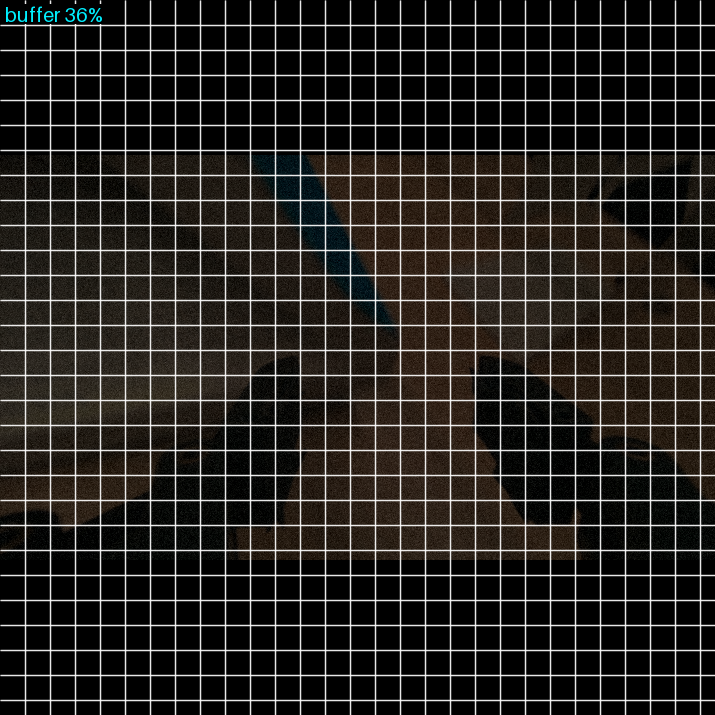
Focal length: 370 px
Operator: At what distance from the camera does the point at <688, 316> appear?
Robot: 29 cm
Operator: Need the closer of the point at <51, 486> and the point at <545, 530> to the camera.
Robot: the point at <51, 486>
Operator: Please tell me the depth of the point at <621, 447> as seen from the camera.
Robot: 6 cm
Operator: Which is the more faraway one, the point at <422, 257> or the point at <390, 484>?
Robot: the point at <422, 257>
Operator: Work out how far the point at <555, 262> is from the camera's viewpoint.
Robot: 29 cm
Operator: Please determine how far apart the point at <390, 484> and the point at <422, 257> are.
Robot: 16 cm
